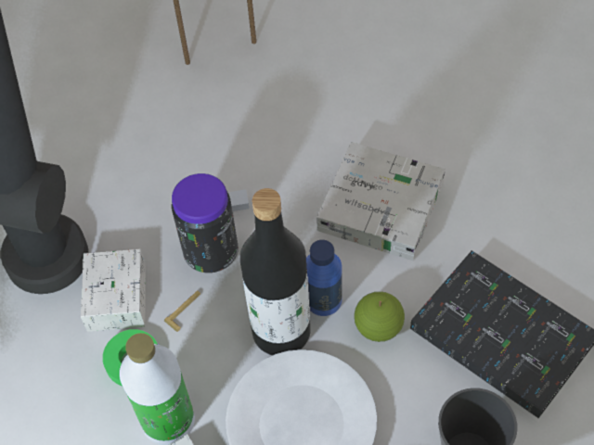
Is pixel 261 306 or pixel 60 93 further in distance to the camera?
pixel 60 93

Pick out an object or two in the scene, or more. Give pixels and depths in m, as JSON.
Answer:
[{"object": "book", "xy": [504, 333], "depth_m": 1.275}, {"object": "jar", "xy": [204, 222], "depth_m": 1.263}]

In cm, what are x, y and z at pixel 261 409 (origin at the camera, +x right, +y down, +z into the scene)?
(-4.4, 23.0, 125.3)

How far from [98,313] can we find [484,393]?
0.491 m

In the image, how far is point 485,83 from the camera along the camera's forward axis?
5.008 ft

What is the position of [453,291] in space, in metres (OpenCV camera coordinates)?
(0.201, 0.089, 1.309)

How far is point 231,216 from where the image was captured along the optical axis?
1301 millimetres

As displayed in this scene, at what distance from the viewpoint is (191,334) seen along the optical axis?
4.326ft

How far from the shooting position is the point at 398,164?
1409 millimetres

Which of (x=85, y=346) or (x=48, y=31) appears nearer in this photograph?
(x=85, y=346)

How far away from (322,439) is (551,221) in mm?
444

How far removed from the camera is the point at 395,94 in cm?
152.3

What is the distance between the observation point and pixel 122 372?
3.690 ft

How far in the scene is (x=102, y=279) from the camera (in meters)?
1.319

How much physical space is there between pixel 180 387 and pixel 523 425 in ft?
1.377

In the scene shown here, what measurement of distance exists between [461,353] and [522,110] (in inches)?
16.63

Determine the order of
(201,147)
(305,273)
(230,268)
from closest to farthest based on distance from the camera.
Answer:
1. (305,273)
2. (230,268)
3. (201,147)

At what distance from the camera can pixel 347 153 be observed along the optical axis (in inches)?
56.00
